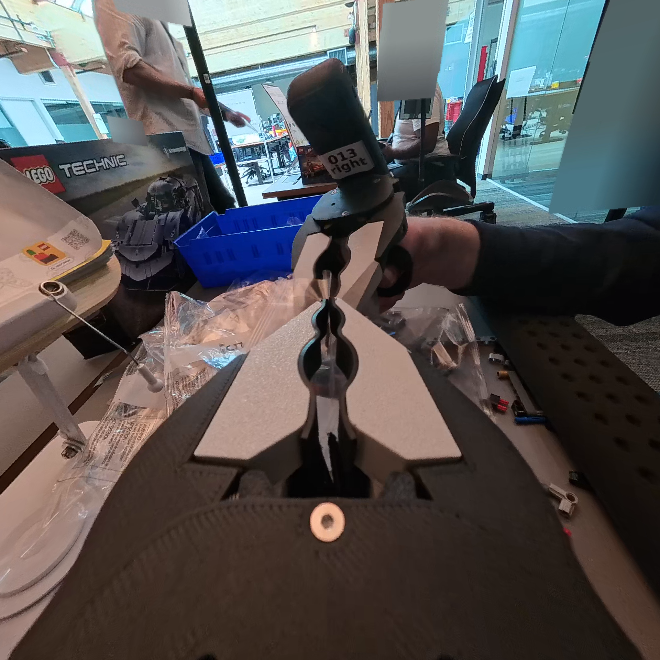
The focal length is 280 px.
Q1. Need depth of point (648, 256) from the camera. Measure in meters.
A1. 0.293

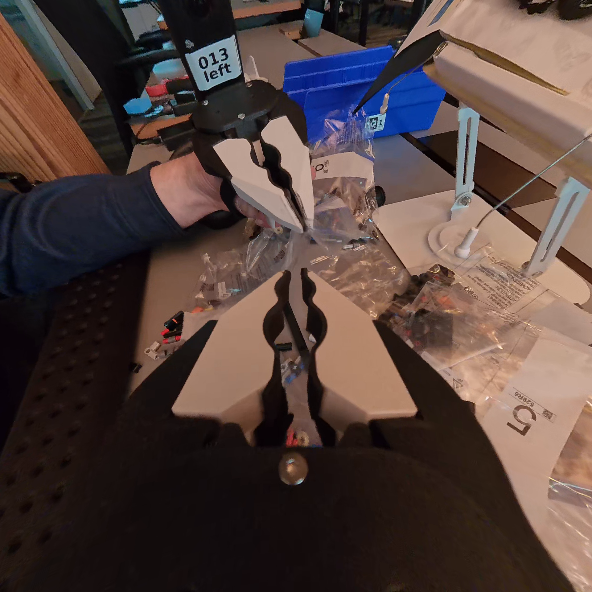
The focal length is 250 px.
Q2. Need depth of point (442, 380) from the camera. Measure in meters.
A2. 0.072

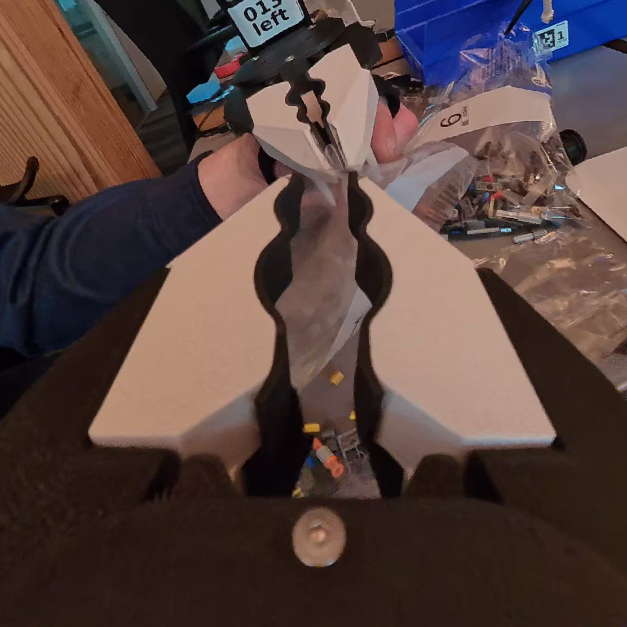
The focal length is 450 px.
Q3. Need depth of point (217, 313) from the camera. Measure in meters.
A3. 0.085

